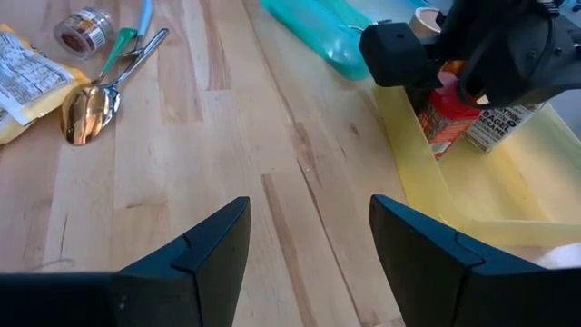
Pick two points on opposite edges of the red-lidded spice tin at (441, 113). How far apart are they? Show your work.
Real size ≈ 5.0 cm
Edge pixels: (428, 100), (462, 133)
Size in pixels = √((462 - 428)² + (133 - 100)²) = 47 px
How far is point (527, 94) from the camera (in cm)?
20.5
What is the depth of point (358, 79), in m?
0.419
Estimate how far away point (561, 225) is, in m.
0.250
